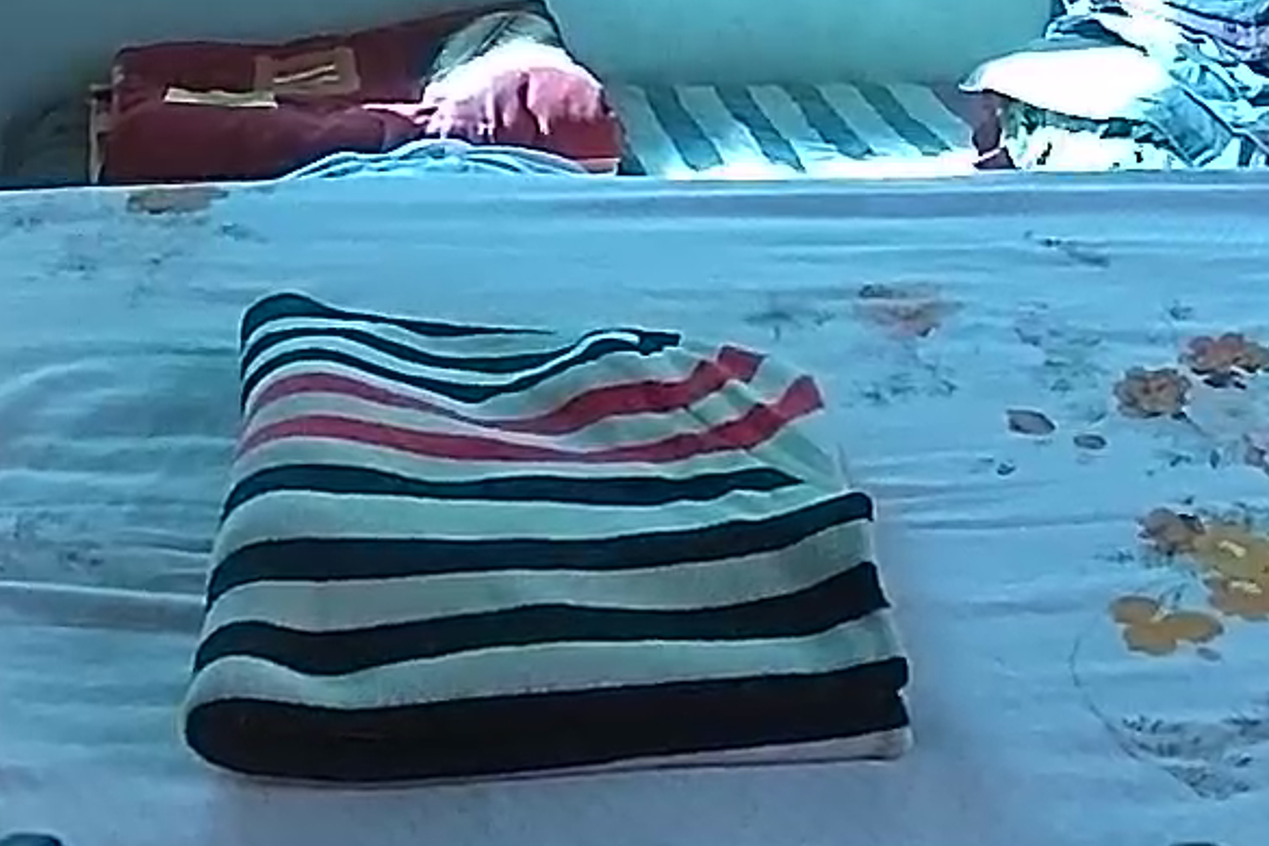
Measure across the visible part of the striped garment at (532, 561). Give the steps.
Actual size ≈ 22.0 cm
Endpoints: (217, 531), (888, 596)
Size in pixels = √((888 - 217)² + (596 - 531)²) = 674 px
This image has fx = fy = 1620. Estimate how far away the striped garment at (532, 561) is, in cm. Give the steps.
Depth = focal length × actual size / size in pixels = 1620 × 22.0 / 674 = 52.9 cm
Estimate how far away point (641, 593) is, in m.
0.510
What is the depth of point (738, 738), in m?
0.494
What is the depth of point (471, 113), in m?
1.864
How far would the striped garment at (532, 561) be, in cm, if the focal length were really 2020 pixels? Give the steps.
Depth = focal length × actual size / size in pixels = 2020 × 22.0 / 674 = 65.9 cm
